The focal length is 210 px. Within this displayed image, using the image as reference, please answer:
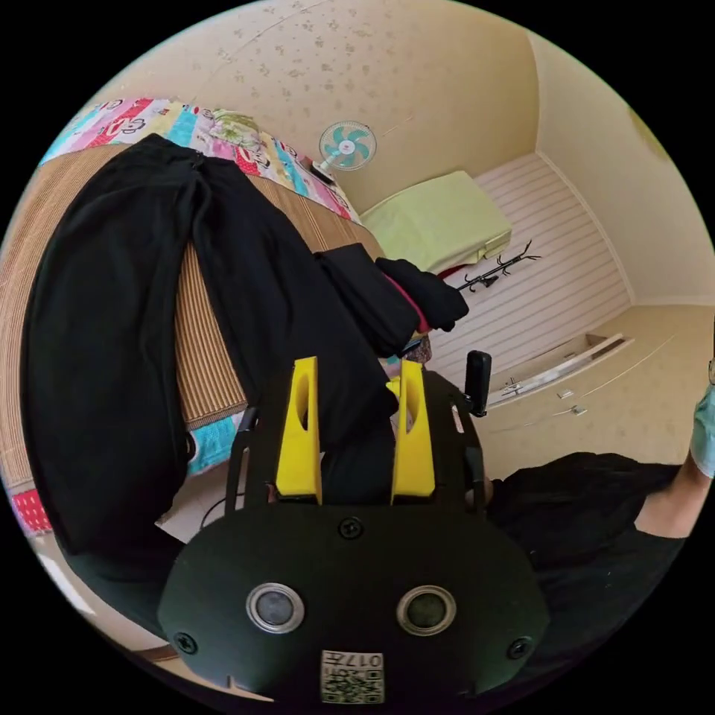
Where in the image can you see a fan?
(346, 145)

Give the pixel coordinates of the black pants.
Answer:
[112,335]

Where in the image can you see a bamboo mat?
(205, 350)

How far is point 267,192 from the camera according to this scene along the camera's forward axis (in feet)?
1.900
